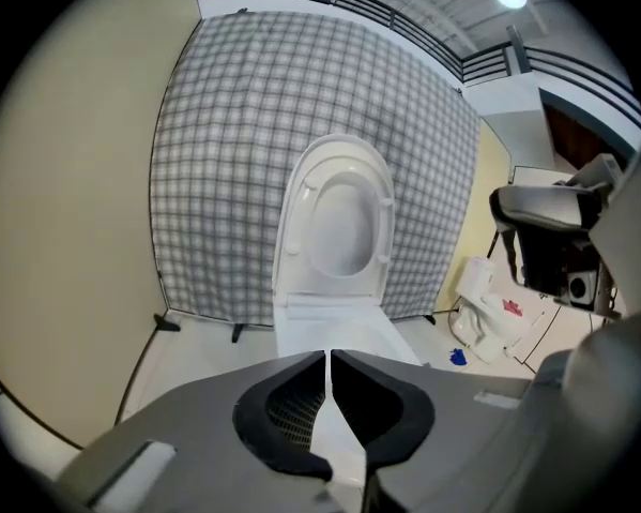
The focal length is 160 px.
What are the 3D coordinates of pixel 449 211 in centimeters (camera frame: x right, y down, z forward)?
(84.5, -30.5, 87.5)

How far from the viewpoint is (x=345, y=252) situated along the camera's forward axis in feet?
1.762

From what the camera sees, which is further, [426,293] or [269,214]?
[426,293]

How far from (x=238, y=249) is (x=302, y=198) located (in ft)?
1.456

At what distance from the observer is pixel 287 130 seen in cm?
55.9

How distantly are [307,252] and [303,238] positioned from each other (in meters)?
0.041

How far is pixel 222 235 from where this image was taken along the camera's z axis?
0.657 meters

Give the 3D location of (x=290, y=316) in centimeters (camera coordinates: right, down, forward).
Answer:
(-8.4, 16.6, 42.6)

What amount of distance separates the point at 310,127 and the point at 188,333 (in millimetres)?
1166

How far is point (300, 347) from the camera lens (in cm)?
34.1

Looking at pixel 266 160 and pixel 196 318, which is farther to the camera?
pixel 196 318

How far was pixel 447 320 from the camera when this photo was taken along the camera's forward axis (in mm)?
1161

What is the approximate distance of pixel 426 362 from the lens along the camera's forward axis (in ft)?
2.485

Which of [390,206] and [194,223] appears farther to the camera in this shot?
[194,223]

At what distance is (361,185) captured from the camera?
48.4 centimetres

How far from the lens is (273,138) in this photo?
0.563 metres

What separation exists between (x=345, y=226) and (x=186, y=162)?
2.424 feet

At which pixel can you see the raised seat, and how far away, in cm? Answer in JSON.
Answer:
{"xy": [340, 220], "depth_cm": 51.1}
